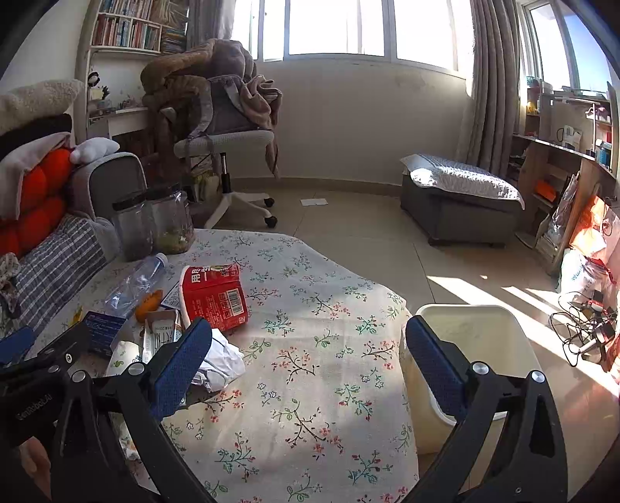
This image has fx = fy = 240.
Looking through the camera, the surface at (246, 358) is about 281 mm away.
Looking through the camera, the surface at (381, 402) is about 219 mm away.
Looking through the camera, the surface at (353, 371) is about 259 mm away.
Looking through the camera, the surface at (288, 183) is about 1860 mm away.
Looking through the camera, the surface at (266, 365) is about 271 mm away.
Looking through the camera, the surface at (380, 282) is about 851 mm away.
